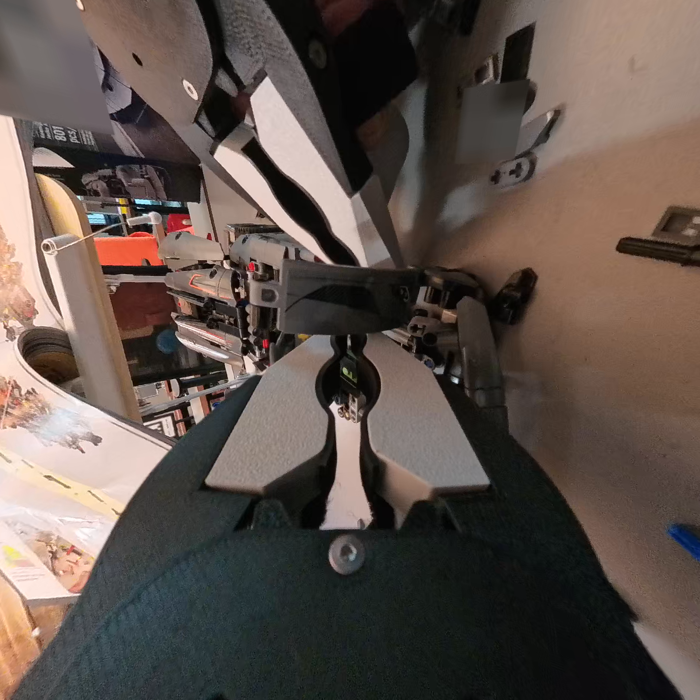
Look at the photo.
How far away does the instruction booklet near [57, 454] sit from the point where this was shot (mm)? Answer in JSON. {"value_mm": 251}
How far does the camera sit from point [13, 221] (mm)? Answer in JSON. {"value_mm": 263}
Give me the range from the camera to point [676, 611]. Use mm. Answer in JSON. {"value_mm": 100}
What depth does the camera see point [183, 405] at (mm)? Answer in JSON. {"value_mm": 2455}
What's the as-the-crow-flies distance from the instruction booklet near [57, 454] to point [13, 221] (mm)? Answer in JSON. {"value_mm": 211}
What's the distance to point [220, 217] from the camera position (mm)? Answer in JSON. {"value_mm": 430}
What distance separates point [183, 405] from point [676, 611] (mm)? Answer in JSON. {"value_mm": 2818}
